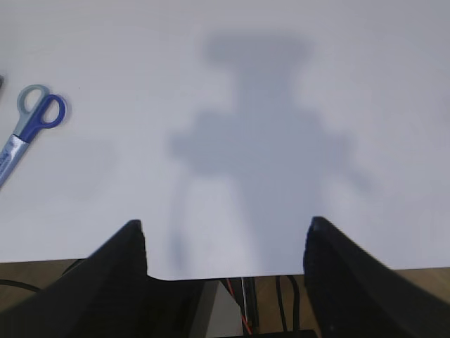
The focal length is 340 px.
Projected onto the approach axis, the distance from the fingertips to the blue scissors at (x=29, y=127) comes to 228 mm.
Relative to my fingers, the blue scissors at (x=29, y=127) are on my left.
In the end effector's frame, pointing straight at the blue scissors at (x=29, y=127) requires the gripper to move down.
